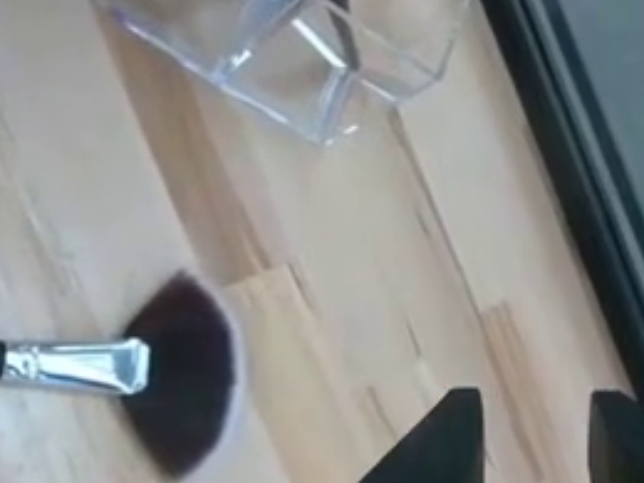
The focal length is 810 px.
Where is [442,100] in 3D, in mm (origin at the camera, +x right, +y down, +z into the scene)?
(64, -74, 419)

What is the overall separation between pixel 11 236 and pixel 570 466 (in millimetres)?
286

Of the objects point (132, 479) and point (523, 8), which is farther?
point (523, 8)

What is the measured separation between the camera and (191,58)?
1.120 ft

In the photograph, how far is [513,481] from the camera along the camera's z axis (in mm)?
378

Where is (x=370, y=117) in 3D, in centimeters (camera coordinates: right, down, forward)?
(2.5, -5.9, 38.6)

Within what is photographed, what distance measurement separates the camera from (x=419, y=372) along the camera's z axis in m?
0.36

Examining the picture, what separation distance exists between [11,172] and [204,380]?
0.316ft

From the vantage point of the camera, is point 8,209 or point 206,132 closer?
point 8,209

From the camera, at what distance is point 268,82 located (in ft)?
1.18

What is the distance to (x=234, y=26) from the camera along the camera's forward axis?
357 millimetres

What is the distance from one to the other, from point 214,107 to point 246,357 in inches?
4.05

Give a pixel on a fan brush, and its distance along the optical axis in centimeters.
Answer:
(40, 365), 27.0 centimeters

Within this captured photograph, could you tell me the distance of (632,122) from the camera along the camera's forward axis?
2218 mm

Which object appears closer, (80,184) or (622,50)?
(80,184)

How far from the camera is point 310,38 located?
0.38 m

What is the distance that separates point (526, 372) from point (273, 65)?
0.20m

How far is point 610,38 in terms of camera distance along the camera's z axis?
7.463 ft
